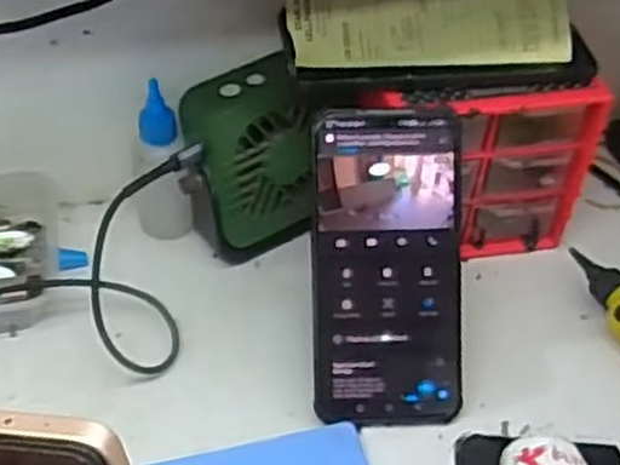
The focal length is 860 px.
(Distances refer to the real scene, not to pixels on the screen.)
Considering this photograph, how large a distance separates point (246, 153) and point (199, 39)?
0.08m

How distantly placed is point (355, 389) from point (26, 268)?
8.33 inches

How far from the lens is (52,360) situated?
19.04 inches

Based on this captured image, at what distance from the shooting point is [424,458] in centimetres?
45.3

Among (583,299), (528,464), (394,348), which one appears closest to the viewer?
(528,464)

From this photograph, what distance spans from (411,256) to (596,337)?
13.6 centimetres

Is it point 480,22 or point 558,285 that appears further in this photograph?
point 558,285

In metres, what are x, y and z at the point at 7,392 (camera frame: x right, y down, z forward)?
(-0.168, 0.089, 0.473)

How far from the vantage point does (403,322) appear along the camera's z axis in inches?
17.91

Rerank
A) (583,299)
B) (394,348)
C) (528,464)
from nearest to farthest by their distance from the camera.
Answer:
(528,464)
(394,348)
(583,299)

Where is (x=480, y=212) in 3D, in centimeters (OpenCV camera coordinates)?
(10.5, -1.2, 53.8)

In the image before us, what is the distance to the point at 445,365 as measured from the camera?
457 mm

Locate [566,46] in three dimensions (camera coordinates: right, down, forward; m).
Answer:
(0.141, -0.102, 0.481)

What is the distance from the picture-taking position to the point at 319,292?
0.45 m

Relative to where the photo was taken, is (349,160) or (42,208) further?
(42,208)

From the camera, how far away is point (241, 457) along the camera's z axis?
0.44 meters

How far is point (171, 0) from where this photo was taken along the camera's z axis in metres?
0.49

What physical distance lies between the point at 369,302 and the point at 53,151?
22.0cm

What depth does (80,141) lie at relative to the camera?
52.0 centimetres

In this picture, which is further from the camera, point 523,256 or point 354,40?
point 523,256

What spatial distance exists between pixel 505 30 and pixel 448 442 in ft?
0.73

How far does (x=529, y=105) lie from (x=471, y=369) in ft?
0.49

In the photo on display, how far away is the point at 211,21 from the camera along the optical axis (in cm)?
50.5
